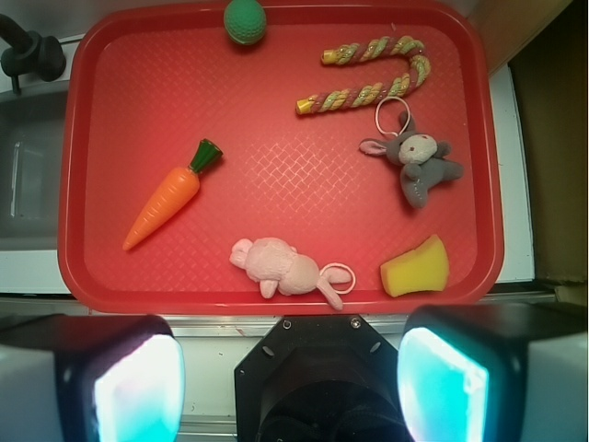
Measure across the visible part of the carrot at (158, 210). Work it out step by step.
Real size: about 14.0 cm
Edges: (124, 250), (216, 145)
Size in pixels = sqrt((216 - 124)^2 + (250 - 145)^2) = 140 px
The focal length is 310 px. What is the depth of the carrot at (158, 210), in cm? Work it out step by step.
Depth = focal length * real size / size in pixels = 310 * 14.0 / 140 = 31.0 cm
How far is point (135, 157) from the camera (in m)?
0.318
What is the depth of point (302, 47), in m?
0.322
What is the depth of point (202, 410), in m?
0.301
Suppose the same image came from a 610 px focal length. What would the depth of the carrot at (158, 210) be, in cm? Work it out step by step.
Depth = focal length * real size / size in pixels = 610 * 14.0 / 140 = 61.0 cm
